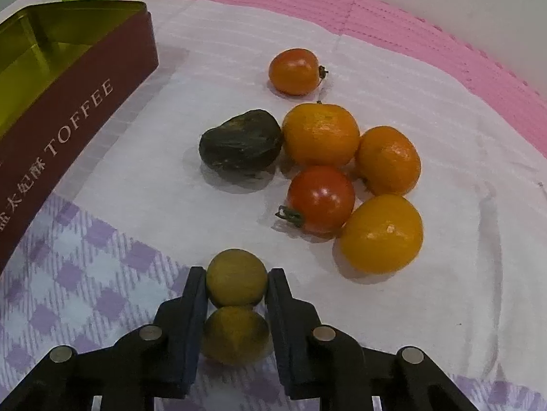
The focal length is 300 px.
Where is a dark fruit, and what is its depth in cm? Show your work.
Location: (240, 147)
Opposite edges: (206, 165), (280, 128)
Size in pixels = √((280 − 206)² + (165 − 128)²) = 83 px
Actual size ≈ 3.9 cm
Depth = focal length × actual size / size in pixels = 300 × 3.9 / 83 = 14.1 cm
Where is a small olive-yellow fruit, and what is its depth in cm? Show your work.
Location: (237, 278)
Opposite edges: (206, 277), (267, 277)
Size in pixels = 267 − 206 = 61 px
Actual size ≈ 2.4 cm
Depth = focal length × actual size / size in pixels = 300 × 2.4 / 61 = 11.8 cm
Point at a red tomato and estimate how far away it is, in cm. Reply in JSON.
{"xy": [321, 198], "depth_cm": 12.4}
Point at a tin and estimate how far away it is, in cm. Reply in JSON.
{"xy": [50, 157], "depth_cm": 14.2}
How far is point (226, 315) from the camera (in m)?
0.10
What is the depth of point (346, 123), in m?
0.13
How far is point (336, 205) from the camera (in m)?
0.12
